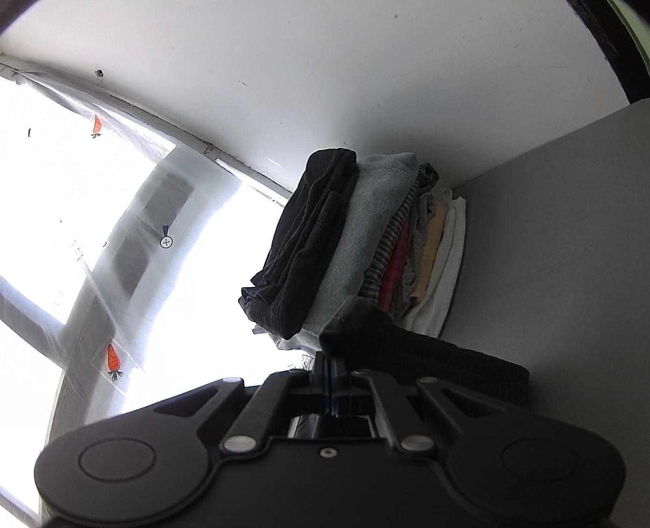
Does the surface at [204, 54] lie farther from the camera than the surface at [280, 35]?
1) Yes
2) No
1
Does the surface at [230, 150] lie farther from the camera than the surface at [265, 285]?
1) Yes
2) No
1
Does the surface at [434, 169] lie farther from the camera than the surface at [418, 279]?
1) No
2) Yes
2
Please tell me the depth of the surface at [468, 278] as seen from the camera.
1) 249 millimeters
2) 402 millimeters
2
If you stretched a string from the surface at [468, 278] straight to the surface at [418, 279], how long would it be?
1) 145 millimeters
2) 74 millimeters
2
